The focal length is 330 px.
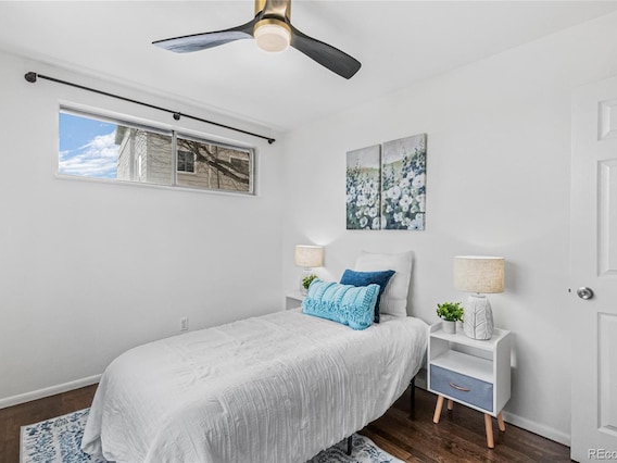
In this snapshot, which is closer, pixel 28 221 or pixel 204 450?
pixel 204 450

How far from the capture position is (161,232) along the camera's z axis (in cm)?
323

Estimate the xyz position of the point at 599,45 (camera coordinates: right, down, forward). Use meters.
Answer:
(1.76, -1.13, 1.98)

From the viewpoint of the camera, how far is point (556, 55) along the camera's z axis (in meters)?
2.14

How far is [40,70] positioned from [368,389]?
337 cm

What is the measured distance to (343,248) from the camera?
11.5 feet

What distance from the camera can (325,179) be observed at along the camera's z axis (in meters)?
3.72

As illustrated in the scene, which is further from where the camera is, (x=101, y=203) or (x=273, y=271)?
(x=273, y=271)

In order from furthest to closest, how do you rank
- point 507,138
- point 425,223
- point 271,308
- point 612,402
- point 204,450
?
point 271,308 → point 425,223 → point 507,138 → point 612,402 → point 204,450

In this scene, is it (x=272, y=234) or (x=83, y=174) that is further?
(x=272, y=234)

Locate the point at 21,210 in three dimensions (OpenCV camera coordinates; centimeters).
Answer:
(-217, -16, 251)

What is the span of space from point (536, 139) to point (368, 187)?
1389 millimetres

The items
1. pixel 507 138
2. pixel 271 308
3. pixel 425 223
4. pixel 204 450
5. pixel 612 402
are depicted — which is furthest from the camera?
pixel 271 308

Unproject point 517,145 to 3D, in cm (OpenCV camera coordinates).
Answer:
(147, -61, 230)

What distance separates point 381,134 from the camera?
10.3 feet

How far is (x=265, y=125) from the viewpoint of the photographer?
4012 millimetres

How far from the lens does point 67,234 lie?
271cm

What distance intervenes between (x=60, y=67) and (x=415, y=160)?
9.86 ft

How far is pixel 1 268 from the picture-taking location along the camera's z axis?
2.44 metres

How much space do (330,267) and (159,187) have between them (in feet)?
6.33

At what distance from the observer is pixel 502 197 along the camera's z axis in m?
2.37

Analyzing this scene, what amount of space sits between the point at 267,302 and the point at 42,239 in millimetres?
2333

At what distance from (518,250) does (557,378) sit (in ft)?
2.76
